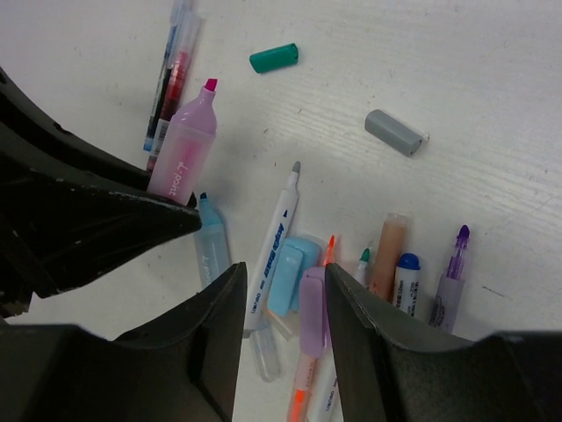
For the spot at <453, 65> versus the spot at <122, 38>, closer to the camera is the spot at <453, 65>.
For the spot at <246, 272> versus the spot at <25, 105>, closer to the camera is the spot at <246, 272>.
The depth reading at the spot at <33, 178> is 14.0 centimeters.
